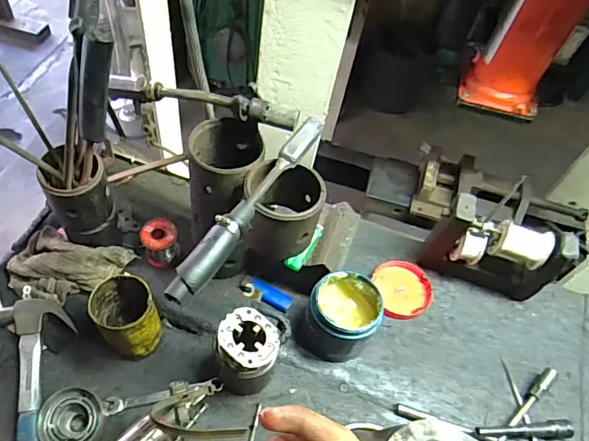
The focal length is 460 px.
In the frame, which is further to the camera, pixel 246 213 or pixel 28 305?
pixel 28 305

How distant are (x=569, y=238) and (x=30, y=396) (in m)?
0.72

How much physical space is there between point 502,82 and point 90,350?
0.78 meters

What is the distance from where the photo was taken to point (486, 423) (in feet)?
2.05

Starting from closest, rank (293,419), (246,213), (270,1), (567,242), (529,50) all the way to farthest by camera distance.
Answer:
(293,419) → (246,213) → (567,242) → (270,1) → (529,50)

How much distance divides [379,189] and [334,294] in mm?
520

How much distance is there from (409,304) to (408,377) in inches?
4.55

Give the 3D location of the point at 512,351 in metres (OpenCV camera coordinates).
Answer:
(0.314, 0.196, 0.701)

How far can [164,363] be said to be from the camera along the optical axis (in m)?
0.60

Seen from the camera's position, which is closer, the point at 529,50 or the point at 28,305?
the point at 28,305

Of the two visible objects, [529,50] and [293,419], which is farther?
[529,50]

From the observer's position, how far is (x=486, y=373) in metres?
0.67

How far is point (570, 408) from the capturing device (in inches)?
25.83

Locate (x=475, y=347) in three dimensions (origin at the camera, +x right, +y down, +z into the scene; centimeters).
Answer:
(26.0, 19.0, 69.3)

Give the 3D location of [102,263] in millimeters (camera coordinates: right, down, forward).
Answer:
(-281, 64, 640)

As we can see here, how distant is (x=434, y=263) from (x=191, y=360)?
1.316 feet

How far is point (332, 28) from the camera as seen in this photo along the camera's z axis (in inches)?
28.57

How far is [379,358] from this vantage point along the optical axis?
0.66m

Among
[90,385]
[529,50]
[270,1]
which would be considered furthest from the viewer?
[529,50]

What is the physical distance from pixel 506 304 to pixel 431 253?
5.57 inches

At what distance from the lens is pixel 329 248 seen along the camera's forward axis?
642 mm

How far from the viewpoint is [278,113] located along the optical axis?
543 mm

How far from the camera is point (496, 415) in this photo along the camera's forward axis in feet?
2.08
